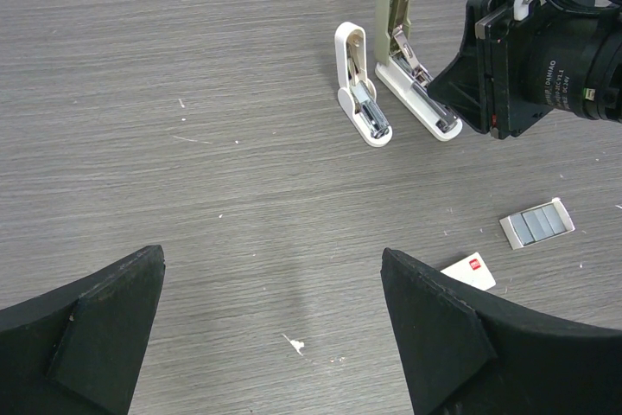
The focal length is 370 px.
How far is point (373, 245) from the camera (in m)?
0.332
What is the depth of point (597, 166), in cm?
36.2
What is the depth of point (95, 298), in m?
0.093
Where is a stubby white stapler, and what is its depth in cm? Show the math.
Position in the image: (358, 94)
Opposite edges: (340, 25), (373, 146)
Size in the image = sqrt((373 - 340)^2 + (146 - 25)^2) = 125 px
Physical size: about 10.9 cm
Depth = focal length * physical size / size in the image = 370 * 10.9 / 125 = 32.3 cm
